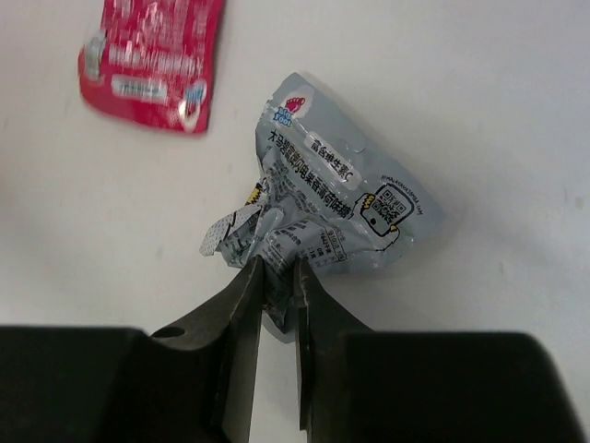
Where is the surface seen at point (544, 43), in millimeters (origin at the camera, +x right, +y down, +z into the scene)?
(92, -68, 132)

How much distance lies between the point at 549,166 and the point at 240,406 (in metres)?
0.13

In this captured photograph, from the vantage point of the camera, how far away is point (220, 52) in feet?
0.61

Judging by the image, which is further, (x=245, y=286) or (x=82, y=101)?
(x=82, y=101)

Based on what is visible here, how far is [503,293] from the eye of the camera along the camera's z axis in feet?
0.45

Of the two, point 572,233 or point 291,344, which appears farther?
point 291,344

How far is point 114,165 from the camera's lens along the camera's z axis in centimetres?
21.7

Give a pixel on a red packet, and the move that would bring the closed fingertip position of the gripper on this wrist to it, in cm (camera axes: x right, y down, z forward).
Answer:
(152, 55), offset (-6.7, -10.5, 3.6)

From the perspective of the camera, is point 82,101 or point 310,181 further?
point 82,101

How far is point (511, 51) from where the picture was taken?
0.14 meters

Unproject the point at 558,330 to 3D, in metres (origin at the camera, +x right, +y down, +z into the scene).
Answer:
(0.097, 0.038, 0.131)

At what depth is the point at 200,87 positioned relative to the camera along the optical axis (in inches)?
7.32

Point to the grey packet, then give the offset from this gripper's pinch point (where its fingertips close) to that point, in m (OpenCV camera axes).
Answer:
[336, 199], offset (0.023, -0.027, -0.005)

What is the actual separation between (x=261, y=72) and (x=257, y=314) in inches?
4.81

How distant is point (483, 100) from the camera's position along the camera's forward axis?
5.50 inches

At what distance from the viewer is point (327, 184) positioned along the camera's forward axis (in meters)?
0.14

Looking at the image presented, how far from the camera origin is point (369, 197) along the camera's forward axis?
140mm

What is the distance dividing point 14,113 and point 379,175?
0.874 ft

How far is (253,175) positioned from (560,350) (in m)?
0.15
